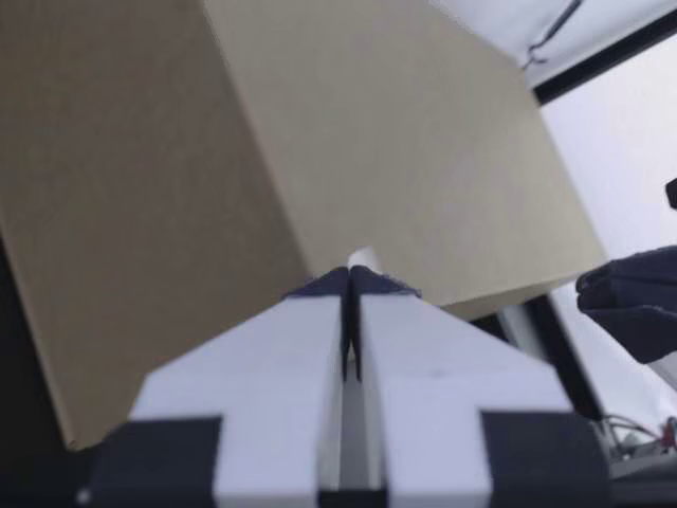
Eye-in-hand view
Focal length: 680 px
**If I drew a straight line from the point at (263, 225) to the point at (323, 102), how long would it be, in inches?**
2.5 inches

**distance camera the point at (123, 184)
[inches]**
8.5 inches

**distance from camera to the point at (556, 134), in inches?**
28.9 inches

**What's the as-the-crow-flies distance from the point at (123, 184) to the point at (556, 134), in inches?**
23.7 inches

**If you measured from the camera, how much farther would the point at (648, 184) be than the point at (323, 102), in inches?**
19.5 inches

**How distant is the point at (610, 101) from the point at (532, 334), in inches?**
10.2 inches

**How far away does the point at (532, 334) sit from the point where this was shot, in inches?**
26.4 inches

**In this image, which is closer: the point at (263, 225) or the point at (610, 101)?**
the point at (263, 225)

